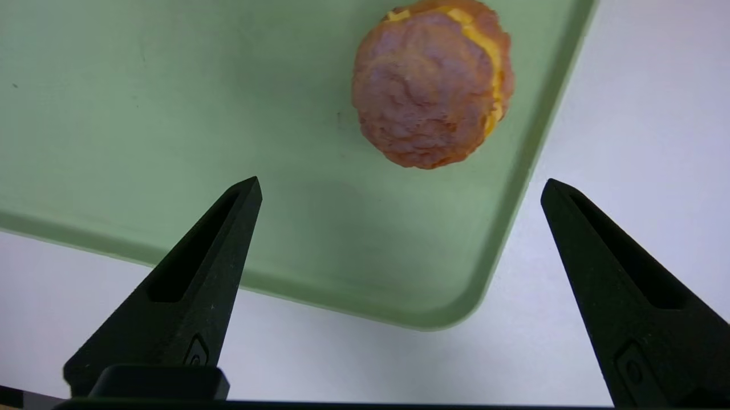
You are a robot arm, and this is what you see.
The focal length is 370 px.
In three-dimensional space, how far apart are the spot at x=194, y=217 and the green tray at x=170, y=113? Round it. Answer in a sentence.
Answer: Going straight from the spot at x=194, y=217 to the green tray at x=170, y=113 covers 6 centimeters.
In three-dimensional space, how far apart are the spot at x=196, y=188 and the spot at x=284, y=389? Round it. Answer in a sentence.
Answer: Going straight from the spot at x=196, y=188 to the spot at x=284, y=389 covers 16 centimeters.
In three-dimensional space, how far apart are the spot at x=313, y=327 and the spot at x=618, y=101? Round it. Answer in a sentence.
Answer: Going straight from the spot at x=313, y=327 to the spot at x=618, y=101 covers 23 centimeters.
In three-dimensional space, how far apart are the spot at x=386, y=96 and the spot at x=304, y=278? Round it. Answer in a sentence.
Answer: Going straight from the spot at x=386, y=96 to the spot at x=304, y=278 covers 14 centimeters.
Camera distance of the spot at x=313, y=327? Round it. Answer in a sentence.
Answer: The camera's distance to the spot at x=313, y=327 comes out to 25 centimeters.
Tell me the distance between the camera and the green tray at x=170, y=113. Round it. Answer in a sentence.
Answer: Along the camera's viewing axis, the green tray at x=170, y=113 is 21 centimeters out.
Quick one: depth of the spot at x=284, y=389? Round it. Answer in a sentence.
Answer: Seen from the camera, the spot at x=284, y=389 lies at a depth of 27 centimeters.
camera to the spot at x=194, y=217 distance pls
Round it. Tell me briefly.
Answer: The spot at x=194, y=217 is at a depth of 23 centimeters.
